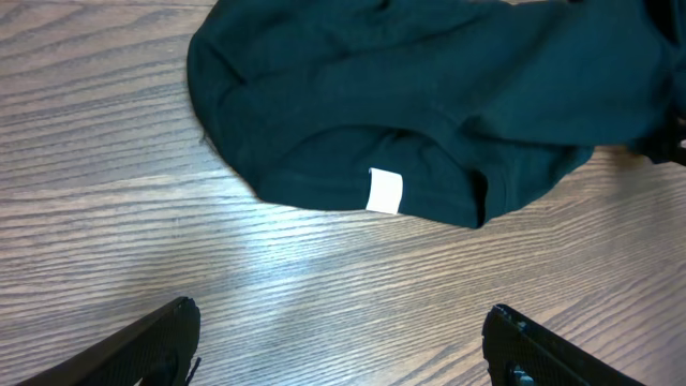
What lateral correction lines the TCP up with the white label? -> Right 3.4 cm.
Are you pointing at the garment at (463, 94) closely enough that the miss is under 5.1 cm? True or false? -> False.
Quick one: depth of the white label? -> 27.4 cm.
